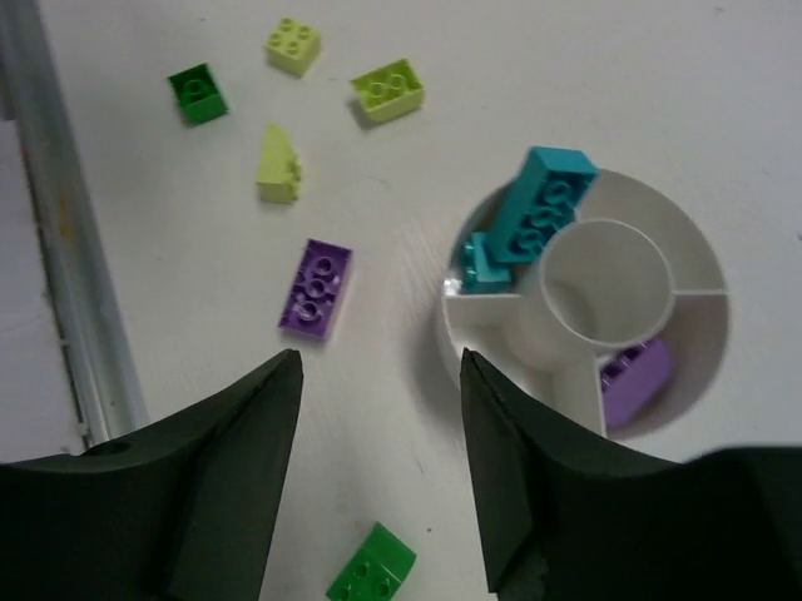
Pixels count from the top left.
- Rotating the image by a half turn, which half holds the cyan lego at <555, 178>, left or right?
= left
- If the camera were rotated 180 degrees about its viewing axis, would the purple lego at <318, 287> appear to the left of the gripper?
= no
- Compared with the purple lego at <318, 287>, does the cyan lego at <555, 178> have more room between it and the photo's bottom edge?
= yes
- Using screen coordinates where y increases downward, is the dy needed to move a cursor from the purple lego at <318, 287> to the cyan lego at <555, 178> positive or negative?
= negative
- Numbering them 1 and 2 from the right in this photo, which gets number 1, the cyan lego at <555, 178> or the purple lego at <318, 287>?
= the cyan lego
